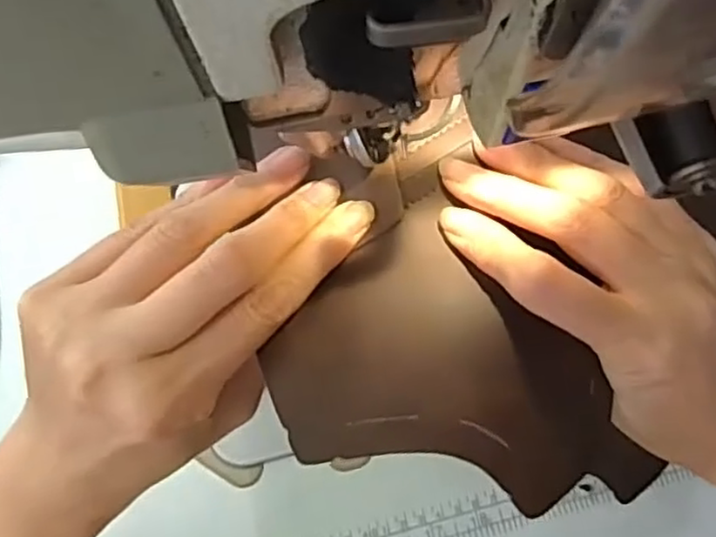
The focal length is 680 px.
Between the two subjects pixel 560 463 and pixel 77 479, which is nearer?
pixel 560 463

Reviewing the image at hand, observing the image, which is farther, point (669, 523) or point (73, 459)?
point (669, 523)

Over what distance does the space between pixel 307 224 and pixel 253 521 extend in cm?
22.1

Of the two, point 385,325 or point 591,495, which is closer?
point 385,325

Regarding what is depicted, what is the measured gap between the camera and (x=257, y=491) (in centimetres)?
38.6

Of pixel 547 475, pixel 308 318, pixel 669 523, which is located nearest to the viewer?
pixel 547 475

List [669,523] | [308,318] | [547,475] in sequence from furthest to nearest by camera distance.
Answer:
[669,523] → [308,318] → [547,475]

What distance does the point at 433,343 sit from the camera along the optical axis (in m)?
0.213

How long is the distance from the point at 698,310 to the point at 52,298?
192mm

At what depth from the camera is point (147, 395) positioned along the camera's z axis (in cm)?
19.9

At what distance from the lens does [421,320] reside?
21.6 cm

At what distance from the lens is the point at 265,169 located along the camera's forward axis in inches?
9.02

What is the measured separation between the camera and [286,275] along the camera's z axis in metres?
0.212

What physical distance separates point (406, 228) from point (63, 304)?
0.105 metres

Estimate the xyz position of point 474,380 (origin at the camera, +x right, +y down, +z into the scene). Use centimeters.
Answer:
(3.6, 3.3, 20.7)

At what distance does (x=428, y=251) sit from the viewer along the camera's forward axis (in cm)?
22.6

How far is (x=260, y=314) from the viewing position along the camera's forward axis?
0.209 meters

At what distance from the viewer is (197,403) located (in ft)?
0.680

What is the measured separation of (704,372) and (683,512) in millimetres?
196

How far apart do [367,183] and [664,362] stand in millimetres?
112

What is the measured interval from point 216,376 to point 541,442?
0.318 feet

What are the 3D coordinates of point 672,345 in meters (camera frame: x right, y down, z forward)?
(0.095, 0.023, 0.197)

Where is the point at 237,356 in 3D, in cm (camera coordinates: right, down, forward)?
(-3.4, 2.5, 20.9)
